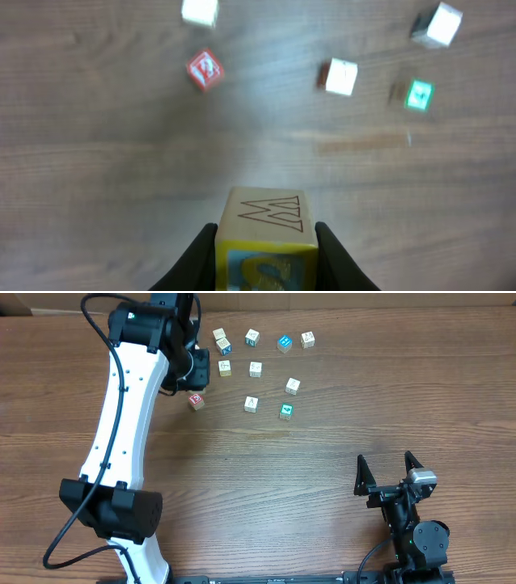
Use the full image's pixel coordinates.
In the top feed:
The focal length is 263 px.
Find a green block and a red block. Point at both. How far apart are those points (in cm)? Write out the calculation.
Green block: pixel (418, 94), depth ≈ 29.4 cm
Red block: pixel (203, 68), depth ≈ 27.0 cm
Offset across the image ≈ 23.9 cm
Depth offset = 29.4 - 27.0 = 2.4 cm
Straight-line distance = sqrt(offset across the image^2 + depth offset^2) = sqrt(23.9^2 + 2.4^2) = 24.0 cm
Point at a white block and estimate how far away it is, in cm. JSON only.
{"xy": [342, 77], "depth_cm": 28.4}
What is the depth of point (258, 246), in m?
0.073
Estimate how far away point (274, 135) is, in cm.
32.3
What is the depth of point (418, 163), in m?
0.348
